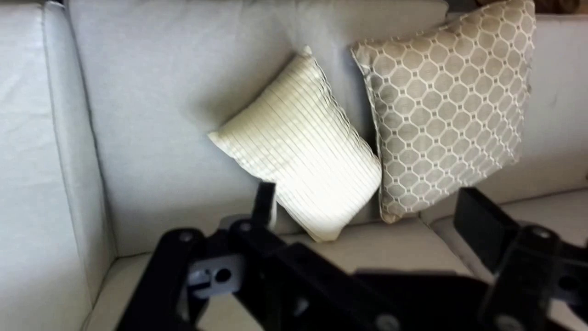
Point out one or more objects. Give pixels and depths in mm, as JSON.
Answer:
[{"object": "tan lattice pillow", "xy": [450, 105], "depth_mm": 772}, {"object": "cream pillow", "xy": [312, 152], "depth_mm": 737}]

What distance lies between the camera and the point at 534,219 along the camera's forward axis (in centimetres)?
103.4

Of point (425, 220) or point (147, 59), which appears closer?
point (147, 59)

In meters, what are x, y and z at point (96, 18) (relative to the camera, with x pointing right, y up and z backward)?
(-0.401, 0.297, -0.676)

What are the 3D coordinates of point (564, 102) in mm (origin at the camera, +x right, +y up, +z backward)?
(849, 204, -1069)

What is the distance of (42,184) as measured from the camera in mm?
644

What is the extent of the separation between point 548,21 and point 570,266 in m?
1.16

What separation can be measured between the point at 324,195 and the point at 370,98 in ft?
0.84

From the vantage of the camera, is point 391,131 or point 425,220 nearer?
point 391,131

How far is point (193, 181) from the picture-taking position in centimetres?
79.6

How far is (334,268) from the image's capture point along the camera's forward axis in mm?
89

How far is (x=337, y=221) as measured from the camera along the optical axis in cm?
82.2

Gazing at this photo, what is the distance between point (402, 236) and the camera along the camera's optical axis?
3.027ft

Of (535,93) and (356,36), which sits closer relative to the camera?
(356,36)

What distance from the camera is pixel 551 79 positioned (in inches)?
40.44

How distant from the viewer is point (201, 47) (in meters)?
0.72

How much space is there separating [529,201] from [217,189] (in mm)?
1011

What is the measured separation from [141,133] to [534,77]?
1.10 m
